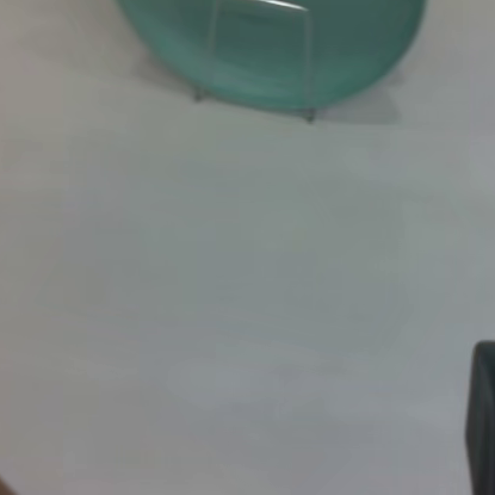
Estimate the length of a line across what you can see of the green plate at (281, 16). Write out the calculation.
True size ~ 20.8 cm
Edges: (128, 16), (421, 16)
Size in pixels = 421 - 128 = 293 px
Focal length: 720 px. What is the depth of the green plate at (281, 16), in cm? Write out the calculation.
Depth = focal length * true size / size in pixels = 720 * 20.8 / 293 = 51.1 cm
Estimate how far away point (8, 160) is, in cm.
50.1
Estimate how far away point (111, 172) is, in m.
0.502
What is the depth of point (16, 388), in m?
0.420
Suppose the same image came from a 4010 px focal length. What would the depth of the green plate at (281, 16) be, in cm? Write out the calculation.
Depth = focal length * true size / size in pixels = 4010 * 20.8 / 293 = 284.7 cm
